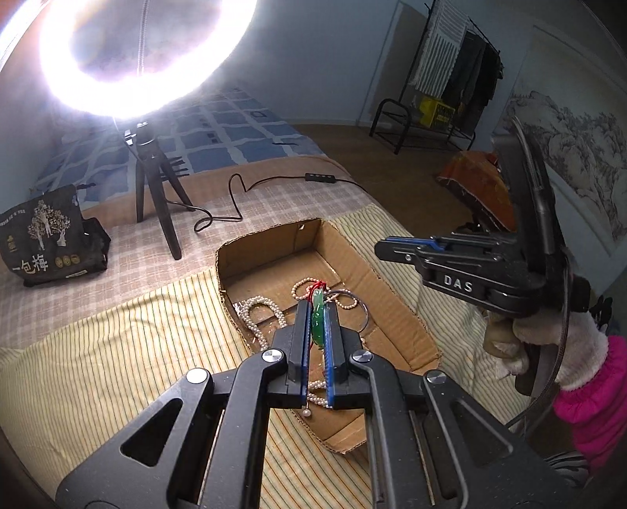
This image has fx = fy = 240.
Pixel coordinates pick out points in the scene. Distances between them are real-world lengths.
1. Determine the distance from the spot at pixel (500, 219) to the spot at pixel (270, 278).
157.7 centimeters.
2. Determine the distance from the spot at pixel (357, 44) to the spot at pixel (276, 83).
74.3 centimeters.
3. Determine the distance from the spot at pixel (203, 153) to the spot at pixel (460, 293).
65.9 centimeters.
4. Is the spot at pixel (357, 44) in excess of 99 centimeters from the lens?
Yes.
